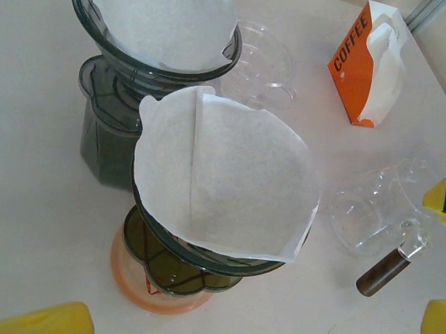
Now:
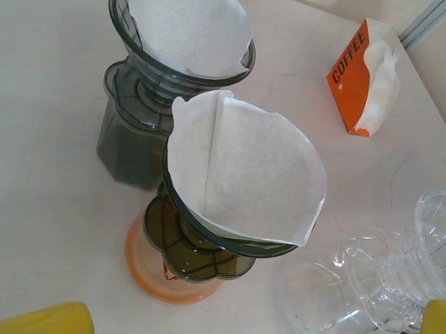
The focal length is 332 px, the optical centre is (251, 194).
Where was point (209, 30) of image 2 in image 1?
[188, 18]
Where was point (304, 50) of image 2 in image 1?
[303, 37]
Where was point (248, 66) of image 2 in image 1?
[233, 57]
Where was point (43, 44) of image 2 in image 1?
[22, 38]
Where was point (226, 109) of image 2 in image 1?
[206, 107]
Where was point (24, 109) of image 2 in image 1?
[2, 110]
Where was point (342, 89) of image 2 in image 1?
[344, 78]
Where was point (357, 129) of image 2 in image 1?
[360, 119]
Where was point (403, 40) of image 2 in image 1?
[410, 23]
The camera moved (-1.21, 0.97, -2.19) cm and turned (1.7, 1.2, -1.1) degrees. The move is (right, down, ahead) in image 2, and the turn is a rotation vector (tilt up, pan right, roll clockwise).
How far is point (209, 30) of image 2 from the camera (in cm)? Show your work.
In image 1: (188, 18)
Lens distortion: small
Corrected for the turn = (188, 18) rotated by (-1.7, -1.2, 1.1) degrees = (185, 29)
Parallax in x = 185 - 209 = -24 px
Pixels from centre = 185 - 251 = -66 px
Depth = (focal length * move right - pixels from centre * move ahead) / parallax = (332 * (-1.21) - (-66) * (-2.19)) / (-24) = (-401.72 - 144.54) / (-24) = -546.26 / (-24) = 22.8 cm
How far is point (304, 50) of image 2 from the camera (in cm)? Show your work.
In image 1: (303, 37)
Lens distortion: small
Corrected for the turn = (303, 37) rotated by (-1.7, -1.2, 1.1) degrees = (298, 50)
Parallax in x = 298 - 304 = -6 px, too small to triangulate
Depth by eye: about 61.4 cm
